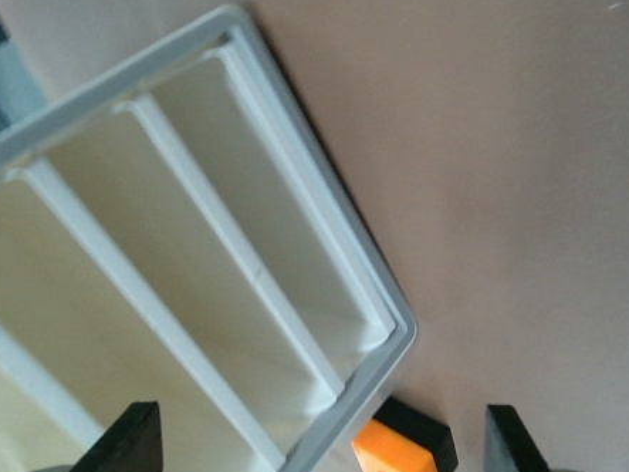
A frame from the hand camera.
(1) the camera and point column 401, row 50 more than 5in apart? Yes or no?
Solution: yes
(2) Distance of point column 359, row 272 from the lens? Roughly is fine. Reply in plain English.
Solution: It's about 16in away.
(3) Is point column 117, row 452 less than 3.4in out from the lens? Yes or no?
Solution: no
(4) Let me know the depth of point column 57, row 206. Roughly is fine. Reply in plain English.
Solution: Roughly 11in.
(5) What's the depth to point column 565, row 211? Roughly is fine. Reply in plain English.
Solution: Around 11in.
(6) How far is point column 249, row 80 from where the picture was taken? Roughly is fine. Reply in plain English.
Solution: Approximately 14in.
(7) Is point column 226, row 53 more than 20in from where the picture was taken? Yes or no?
Solution: no
